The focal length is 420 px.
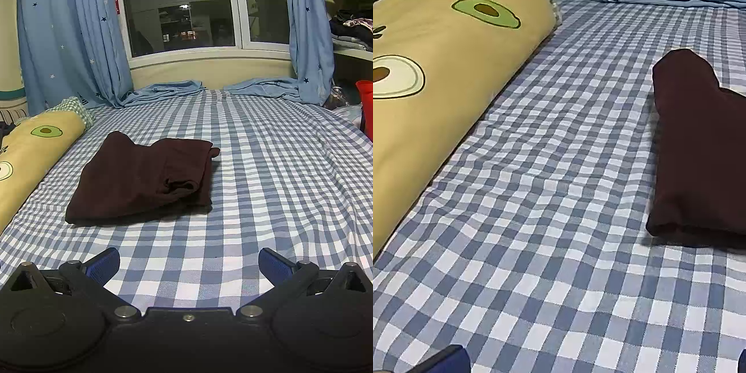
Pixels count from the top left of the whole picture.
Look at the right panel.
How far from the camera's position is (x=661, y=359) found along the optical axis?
29.7cm

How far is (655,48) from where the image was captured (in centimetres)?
86.4

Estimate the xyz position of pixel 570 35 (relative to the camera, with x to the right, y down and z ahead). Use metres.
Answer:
(0.019, -0.368, 0.973)

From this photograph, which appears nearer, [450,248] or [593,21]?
[450,248]

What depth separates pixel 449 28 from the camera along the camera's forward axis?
24.93 inches

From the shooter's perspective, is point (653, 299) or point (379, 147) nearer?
point (653, 299)

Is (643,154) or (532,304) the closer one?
(532,304)

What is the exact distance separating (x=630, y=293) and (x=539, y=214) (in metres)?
0.14

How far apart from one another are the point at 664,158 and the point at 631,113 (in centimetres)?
22.0

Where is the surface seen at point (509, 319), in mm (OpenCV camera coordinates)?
(-44, 110, 340)

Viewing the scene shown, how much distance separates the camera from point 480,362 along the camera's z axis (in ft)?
1.00

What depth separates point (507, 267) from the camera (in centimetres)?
39.1

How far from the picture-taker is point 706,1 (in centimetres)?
120.2

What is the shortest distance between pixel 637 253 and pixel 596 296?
66mm

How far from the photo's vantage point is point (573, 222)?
17.23 inches

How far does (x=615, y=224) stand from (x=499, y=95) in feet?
1.24

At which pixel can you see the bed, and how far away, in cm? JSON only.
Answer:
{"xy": [577, 286], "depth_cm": 36.6}

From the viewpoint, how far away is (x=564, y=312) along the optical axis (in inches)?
13.51
